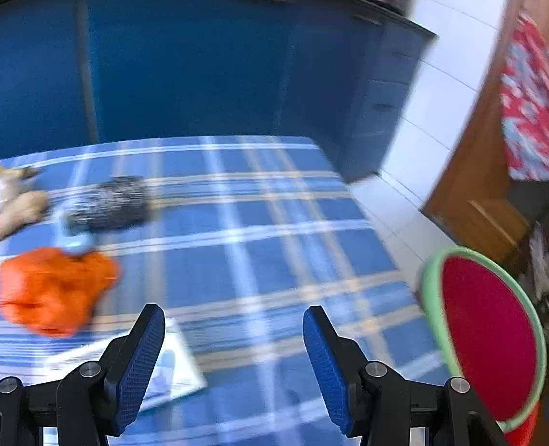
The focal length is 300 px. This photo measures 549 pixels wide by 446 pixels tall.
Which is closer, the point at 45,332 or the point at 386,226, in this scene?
the point at 45,332

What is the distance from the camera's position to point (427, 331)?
0.22 metres

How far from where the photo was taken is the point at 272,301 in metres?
0.21

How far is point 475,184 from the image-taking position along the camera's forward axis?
1069 millimetres

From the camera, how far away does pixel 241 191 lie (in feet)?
0.98

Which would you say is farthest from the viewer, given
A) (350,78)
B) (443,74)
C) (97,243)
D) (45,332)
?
(443,74)

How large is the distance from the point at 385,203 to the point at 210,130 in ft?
3.09

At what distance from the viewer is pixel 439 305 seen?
243 mm

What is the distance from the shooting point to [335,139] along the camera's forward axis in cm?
102.0

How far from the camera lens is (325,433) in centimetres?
15.0

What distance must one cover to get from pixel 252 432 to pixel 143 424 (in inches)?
2.56

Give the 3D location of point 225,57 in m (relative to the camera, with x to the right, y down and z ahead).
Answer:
(-0.094, -0.356, 0.561)

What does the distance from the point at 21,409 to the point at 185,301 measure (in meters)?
0.16

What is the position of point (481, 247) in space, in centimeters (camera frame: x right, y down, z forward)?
(95.3, 10.0, 111.7)

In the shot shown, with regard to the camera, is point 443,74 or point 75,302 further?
point 443,74

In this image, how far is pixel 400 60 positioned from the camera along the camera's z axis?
0.95 m

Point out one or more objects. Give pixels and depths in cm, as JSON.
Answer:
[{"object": "ginger root", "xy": [11, 218], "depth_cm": 19.4}, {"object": "flat white-and-teal box", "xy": [171, 367], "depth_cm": 14.6}, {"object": "crumpled orange bag", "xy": [55, 290], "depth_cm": 13.4}, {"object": "dark speckled pouch", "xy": [112, 203], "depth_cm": 21.3}, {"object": "blue checked table", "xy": [267, 241], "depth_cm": 25.6}, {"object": "basin", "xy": [484, 329], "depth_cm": 36.3}]

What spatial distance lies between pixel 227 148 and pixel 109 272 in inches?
8.68
